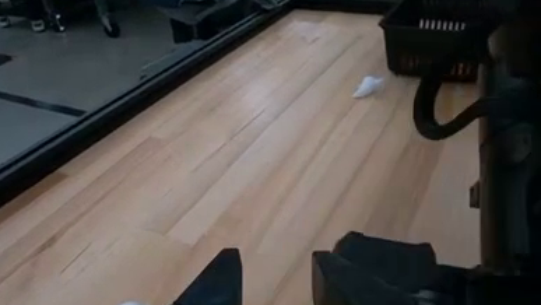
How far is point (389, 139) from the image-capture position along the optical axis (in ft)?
1.24

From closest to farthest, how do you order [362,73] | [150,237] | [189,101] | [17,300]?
[17,300] → [150,237] → [189,101] → [362,73]

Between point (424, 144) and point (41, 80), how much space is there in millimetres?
2863

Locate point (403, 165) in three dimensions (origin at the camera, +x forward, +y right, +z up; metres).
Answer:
(0.346, 0.100, -0.011)

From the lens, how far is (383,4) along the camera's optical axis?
67.0cm

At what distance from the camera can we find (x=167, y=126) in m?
0.42

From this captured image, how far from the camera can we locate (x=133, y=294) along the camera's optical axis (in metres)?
0.25

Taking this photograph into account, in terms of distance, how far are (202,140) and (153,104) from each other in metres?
0.10

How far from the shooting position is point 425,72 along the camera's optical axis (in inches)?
18.56

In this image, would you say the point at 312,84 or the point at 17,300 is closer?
the point at 17,300

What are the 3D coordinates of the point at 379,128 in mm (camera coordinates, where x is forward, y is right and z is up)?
(396, 93, 20)

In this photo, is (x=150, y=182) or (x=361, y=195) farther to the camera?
(x=150, y=182)

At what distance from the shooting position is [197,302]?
2.90 inches

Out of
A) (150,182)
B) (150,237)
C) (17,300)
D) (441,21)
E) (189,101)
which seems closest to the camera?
(17,300)

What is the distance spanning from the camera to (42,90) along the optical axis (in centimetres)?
262.5

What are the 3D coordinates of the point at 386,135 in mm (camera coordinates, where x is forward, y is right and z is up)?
(386, 97, 14)

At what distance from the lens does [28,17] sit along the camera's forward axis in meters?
3.66

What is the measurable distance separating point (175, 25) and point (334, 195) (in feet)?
9.30

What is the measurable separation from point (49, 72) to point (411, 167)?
2984 millimetres

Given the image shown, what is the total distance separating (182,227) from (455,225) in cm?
17.5

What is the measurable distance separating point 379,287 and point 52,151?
1.128 feet

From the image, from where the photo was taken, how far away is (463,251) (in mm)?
266

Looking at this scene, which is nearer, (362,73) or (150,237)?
(150,237)
